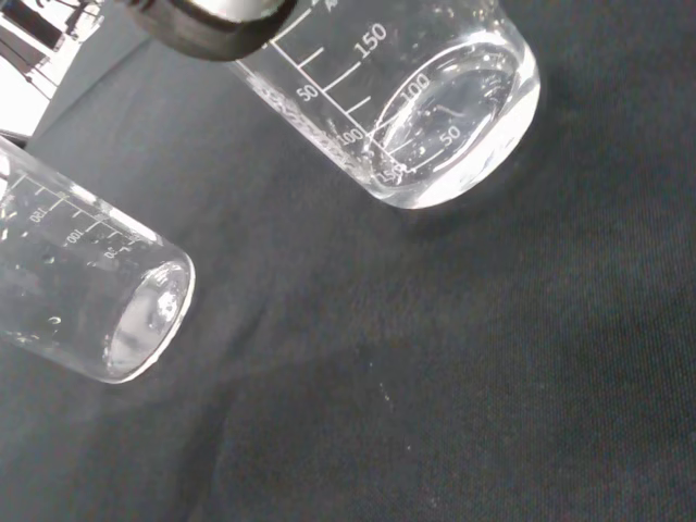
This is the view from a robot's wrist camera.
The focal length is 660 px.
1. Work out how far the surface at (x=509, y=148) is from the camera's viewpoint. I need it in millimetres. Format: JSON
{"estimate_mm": 185}
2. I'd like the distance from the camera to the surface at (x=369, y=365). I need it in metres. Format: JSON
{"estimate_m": 0.184}
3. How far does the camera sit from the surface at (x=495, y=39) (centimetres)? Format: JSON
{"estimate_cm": 17.6}
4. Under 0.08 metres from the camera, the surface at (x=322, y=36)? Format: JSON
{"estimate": false}
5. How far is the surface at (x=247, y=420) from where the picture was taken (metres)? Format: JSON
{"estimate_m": 0.208}
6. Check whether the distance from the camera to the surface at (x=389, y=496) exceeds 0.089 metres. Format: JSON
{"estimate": true}
